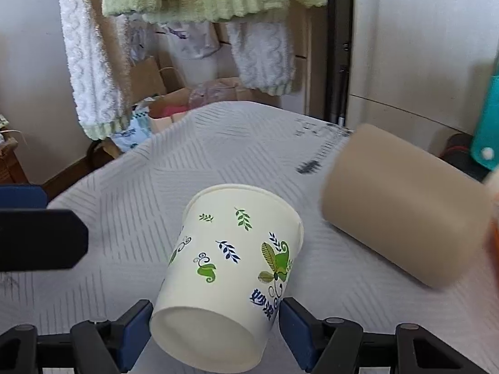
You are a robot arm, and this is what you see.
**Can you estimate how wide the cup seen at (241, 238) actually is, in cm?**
4.8cm

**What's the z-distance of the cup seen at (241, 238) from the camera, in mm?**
Its depth is about 138mm.

